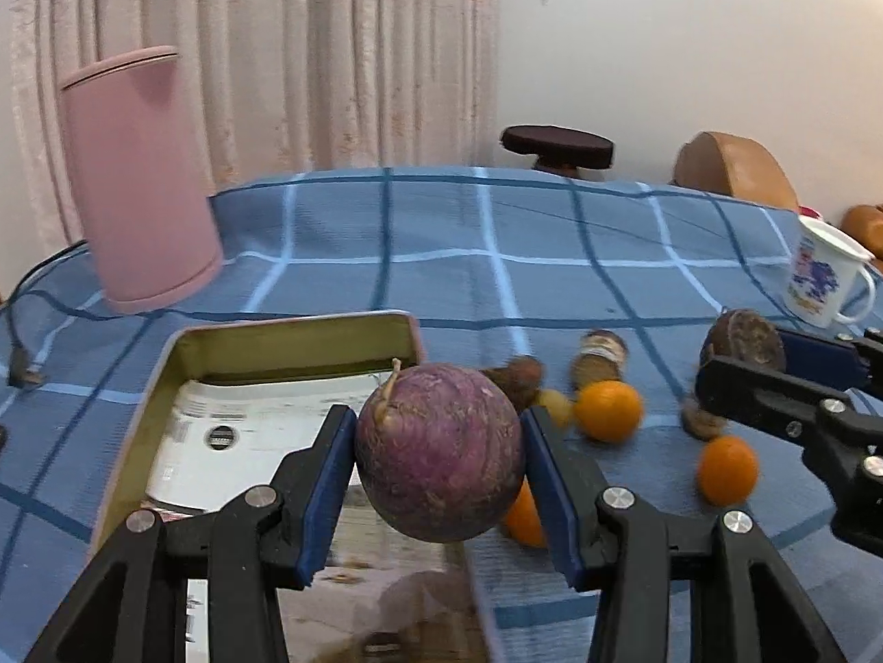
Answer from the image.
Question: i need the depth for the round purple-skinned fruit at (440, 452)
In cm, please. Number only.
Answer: 9.2

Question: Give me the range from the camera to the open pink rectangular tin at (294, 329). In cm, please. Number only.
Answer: 23.9

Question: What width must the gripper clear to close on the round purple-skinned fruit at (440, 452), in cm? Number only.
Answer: 4.2

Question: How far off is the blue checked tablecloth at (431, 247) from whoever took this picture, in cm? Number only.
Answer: 40.6

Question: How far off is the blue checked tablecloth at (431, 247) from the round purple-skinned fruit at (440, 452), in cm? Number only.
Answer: 32.7

